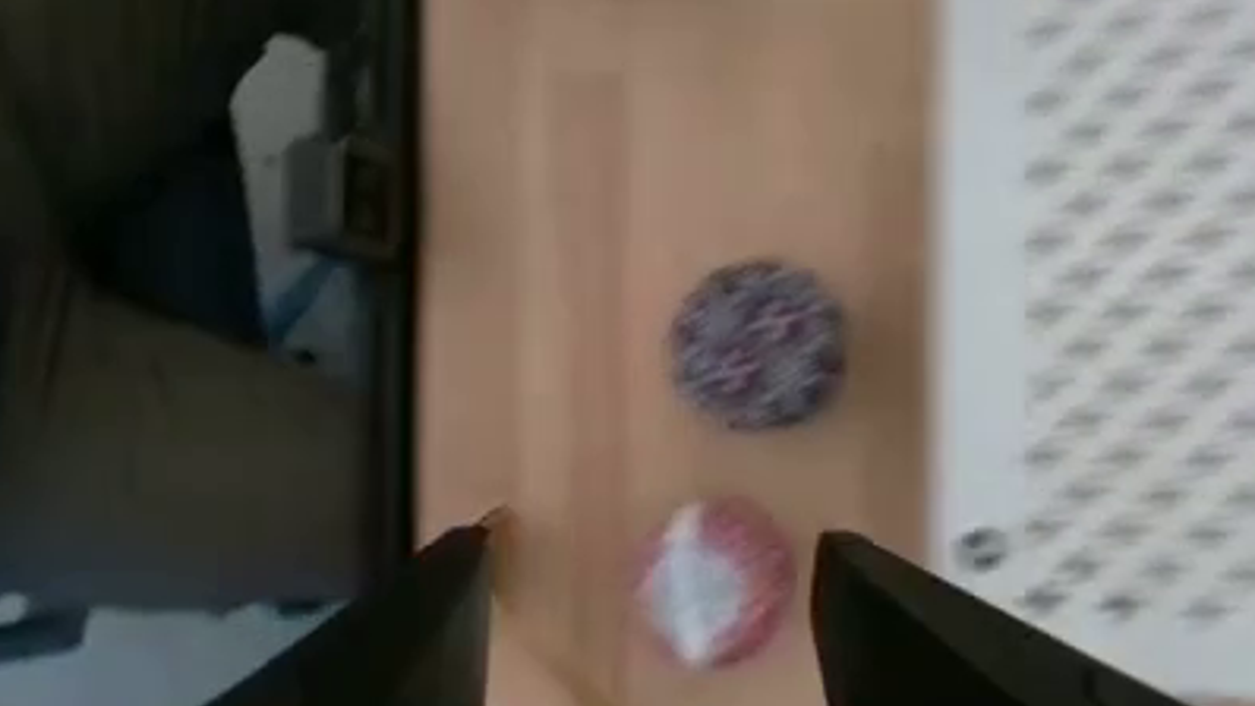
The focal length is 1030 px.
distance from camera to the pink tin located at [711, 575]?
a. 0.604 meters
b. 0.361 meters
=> b.
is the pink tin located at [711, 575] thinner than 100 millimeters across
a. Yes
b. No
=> a.
